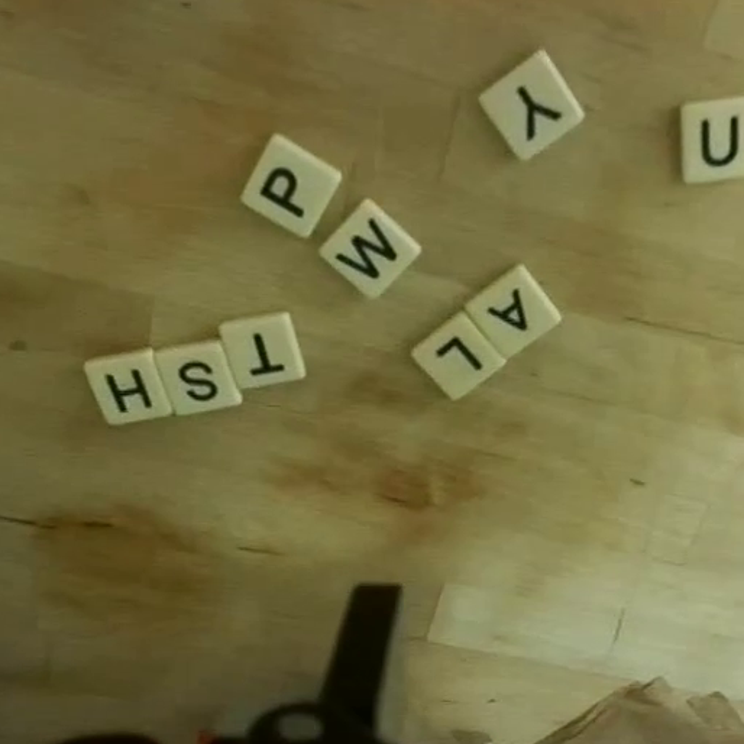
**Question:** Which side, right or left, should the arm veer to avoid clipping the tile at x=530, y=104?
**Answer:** left

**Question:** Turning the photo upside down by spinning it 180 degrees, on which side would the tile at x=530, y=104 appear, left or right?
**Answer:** left

